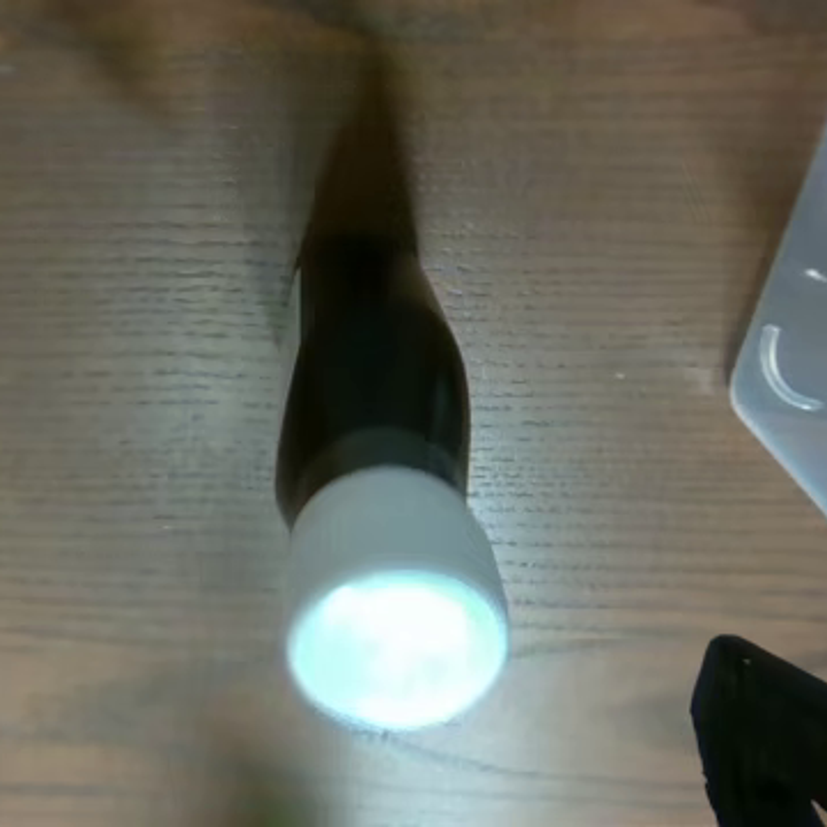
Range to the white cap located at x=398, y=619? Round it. The camera sees the white cap located at x=398, y=619 at a depth of 9 centimeters.
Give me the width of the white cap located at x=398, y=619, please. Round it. The physical width of the white cap located at x=398, y=619 comes out to 3 centimeters.
